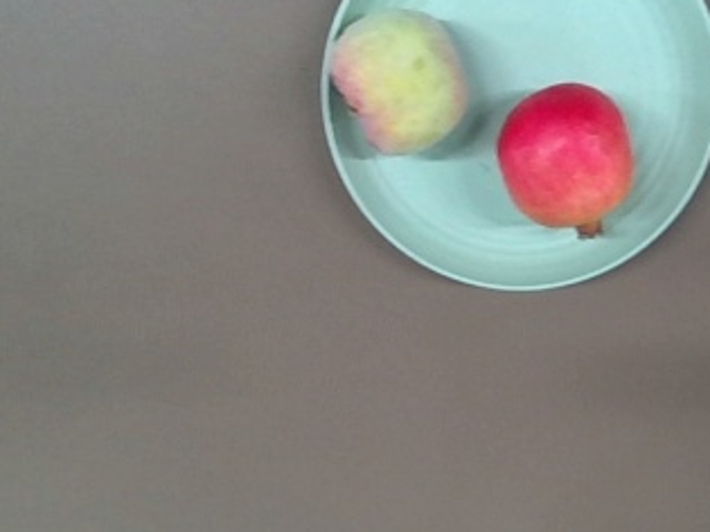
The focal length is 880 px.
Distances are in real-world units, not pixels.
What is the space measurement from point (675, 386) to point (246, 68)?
13.04 inches

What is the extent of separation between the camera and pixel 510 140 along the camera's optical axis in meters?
0.46

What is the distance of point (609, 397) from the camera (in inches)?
21.53

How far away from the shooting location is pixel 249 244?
562 mm

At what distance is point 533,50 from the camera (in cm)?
49.7

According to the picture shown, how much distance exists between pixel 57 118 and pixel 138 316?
0.13 m

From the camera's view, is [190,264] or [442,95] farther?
[190,264]

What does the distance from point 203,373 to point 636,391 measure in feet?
0.92

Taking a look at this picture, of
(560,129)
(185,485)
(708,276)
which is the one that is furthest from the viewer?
(185,485)

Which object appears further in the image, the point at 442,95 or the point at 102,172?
the point at 102,172

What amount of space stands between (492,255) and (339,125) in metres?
0.12

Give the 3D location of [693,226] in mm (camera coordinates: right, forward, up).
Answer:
(206, 510, 24)

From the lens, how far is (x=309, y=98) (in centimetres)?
53.1

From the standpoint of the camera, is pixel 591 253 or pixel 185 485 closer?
pixel 591 253

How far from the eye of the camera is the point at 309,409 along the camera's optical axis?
585 millimetres

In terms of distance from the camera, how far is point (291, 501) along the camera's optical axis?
0.61m

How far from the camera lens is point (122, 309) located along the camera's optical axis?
588mm

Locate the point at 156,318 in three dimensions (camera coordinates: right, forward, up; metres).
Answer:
(-0.126, 0.586, -0.034)

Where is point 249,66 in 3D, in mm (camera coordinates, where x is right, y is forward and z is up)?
(-62, 532, 119)

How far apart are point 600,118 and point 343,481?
0.986 feet

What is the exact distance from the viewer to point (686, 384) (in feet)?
1.76

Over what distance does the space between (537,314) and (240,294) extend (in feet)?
0.62

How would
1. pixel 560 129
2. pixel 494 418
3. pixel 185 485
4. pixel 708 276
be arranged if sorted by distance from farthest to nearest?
pixel 185 485
pixel 494 418
pixel 708 276
pixel 560 129
